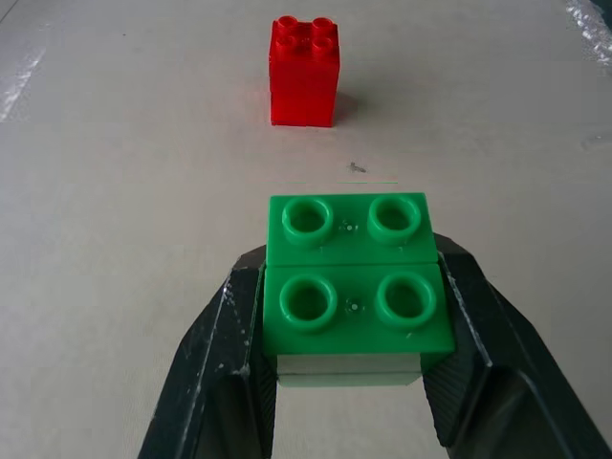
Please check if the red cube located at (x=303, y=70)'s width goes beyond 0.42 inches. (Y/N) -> Y
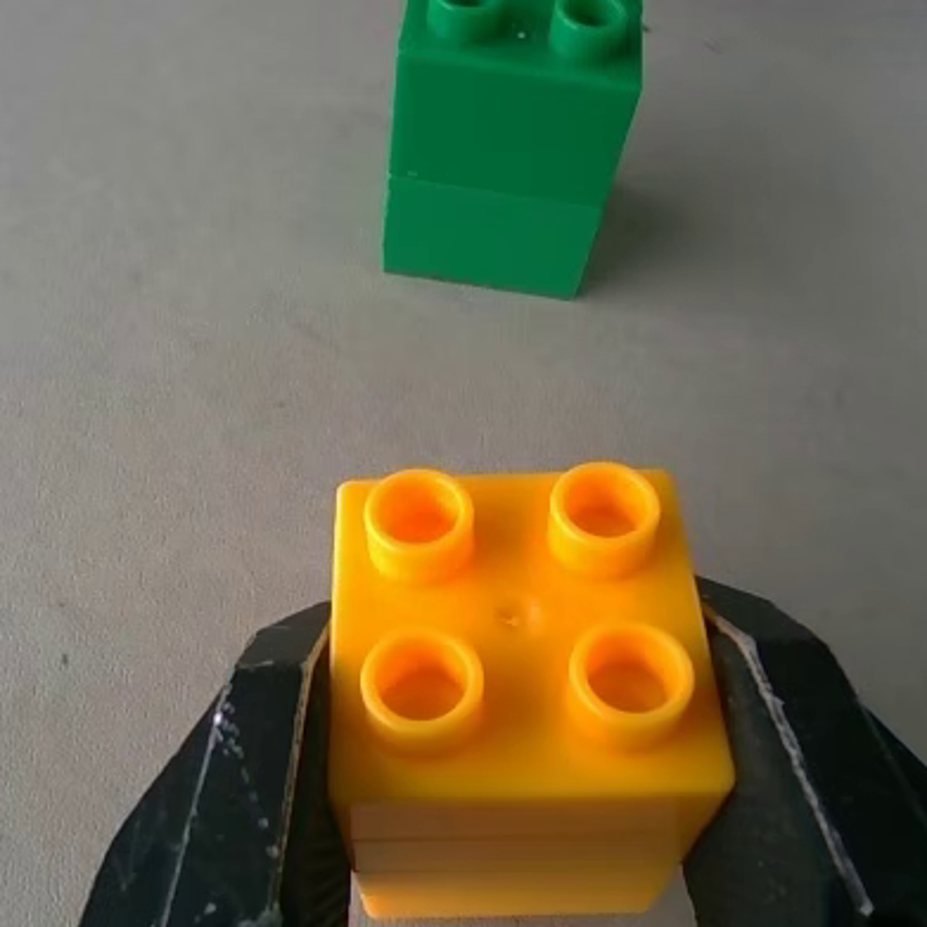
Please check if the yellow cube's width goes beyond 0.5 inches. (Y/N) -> Y
